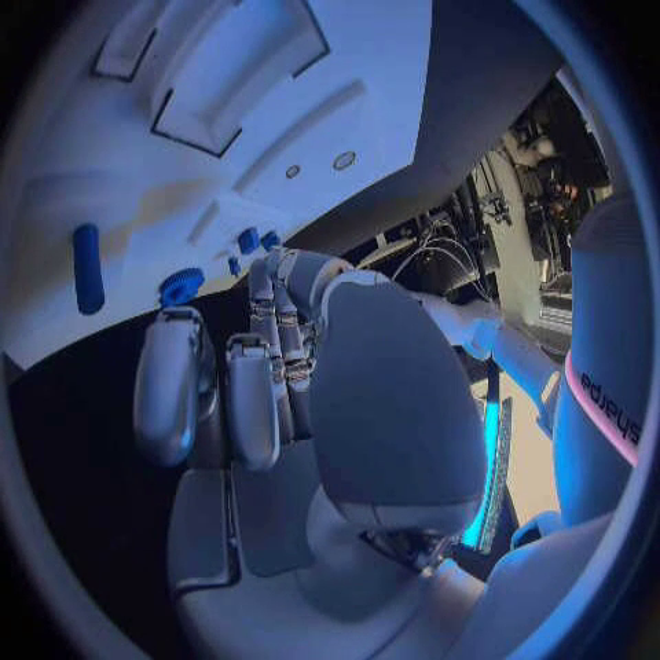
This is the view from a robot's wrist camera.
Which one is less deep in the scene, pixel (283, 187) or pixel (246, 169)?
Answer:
Pixel (246, 169).
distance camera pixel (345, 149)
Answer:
~0.135 metres.
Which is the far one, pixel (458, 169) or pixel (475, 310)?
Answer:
Pixel (475, 310).
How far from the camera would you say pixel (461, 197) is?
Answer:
~0.450 metres.
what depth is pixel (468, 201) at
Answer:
~0.460 metres.
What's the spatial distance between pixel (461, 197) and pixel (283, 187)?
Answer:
~0.611 metres.
